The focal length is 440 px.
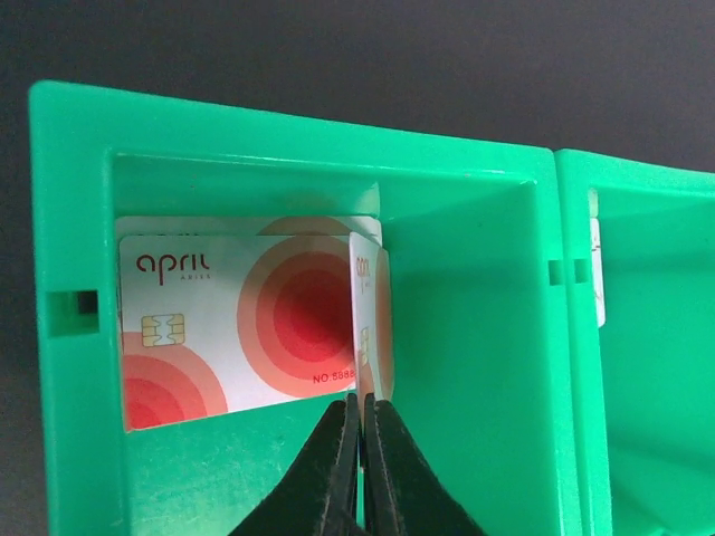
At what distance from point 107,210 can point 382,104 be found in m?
0.145

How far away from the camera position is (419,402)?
167 millimetres

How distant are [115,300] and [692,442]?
0.781 feet

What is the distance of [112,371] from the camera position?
0.067 metres

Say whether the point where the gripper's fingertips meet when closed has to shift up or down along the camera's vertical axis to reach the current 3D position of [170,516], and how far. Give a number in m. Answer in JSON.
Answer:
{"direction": "down", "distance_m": 0.045}

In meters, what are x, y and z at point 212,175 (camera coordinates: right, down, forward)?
(-0.029, -0.019, 0.087)

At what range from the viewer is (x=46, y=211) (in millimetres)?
64

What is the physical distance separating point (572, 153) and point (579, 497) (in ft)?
0.318

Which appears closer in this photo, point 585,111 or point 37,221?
point 37,221

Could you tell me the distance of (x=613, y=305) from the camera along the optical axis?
0.222 metres

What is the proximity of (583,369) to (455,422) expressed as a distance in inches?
1.88

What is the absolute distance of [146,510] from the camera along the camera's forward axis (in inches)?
5.34

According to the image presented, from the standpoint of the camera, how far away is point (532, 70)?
24.0cm

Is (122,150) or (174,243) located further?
(174,243)

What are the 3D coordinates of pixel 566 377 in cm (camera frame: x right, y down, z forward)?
(5.7, 2.9, 12.0)

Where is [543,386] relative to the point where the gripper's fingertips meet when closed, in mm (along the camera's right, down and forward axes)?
(50, -2, 23)

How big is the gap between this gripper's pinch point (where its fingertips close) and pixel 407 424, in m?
0.085

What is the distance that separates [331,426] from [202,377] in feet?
0.221

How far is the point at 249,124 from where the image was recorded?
0.261ft

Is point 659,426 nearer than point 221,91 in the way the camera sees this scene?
No

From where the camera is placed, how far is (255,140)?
8.0 cm

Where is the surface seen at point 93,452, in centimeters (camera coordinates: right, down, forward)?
(-4.0, 2.8, 6.6)

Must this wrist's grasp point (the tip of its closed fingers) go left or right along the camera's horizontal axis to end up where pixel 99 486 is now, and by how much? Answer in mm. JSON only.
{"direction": "left", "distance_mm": 40}

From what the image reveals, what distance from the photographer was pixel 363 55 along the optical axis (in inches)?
7.32

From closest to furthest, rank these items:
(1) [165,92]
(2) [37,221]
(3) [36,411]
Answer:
(2) [37,221] → (3) [36,411] → (1) [165,92]

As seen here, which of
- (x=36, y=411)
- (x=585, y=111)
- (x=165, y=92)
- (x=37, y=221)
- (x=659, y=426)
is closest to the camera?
(x=37, y=221)

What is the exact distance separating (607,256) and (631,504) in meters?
0.124
